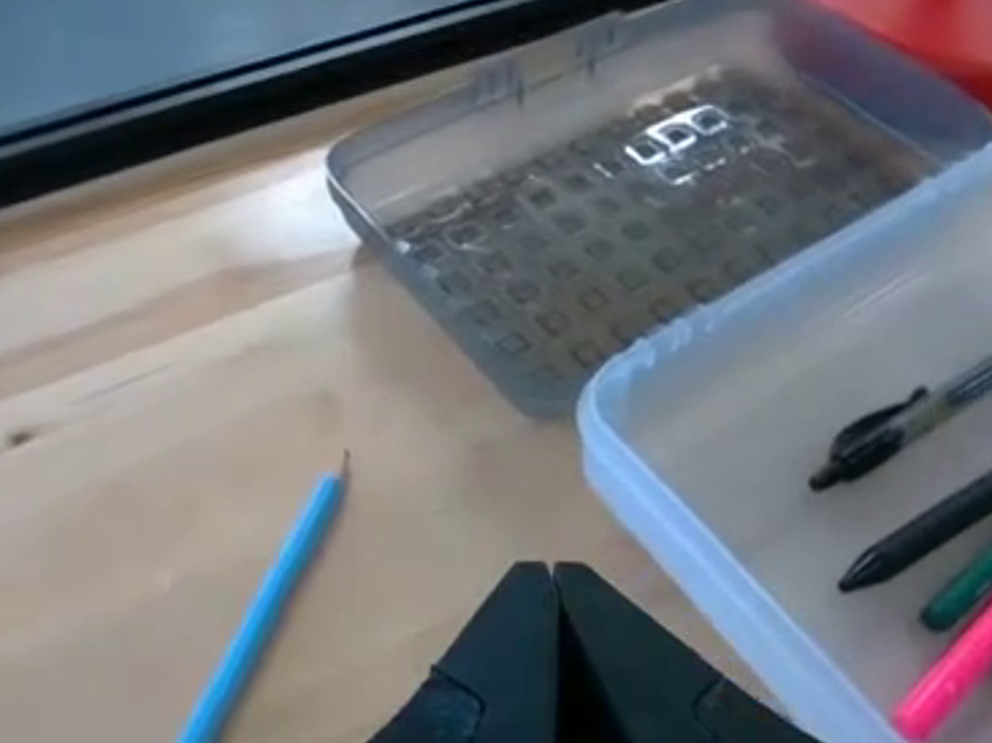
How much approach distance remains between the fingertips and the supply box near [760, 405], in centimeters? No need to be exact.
About 17cm along the axis.
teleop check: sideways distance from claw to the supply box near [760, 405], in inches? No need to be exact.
Around 3in to the right.
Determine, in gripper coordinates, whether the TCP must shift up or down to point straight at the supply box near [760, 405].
Shift down.
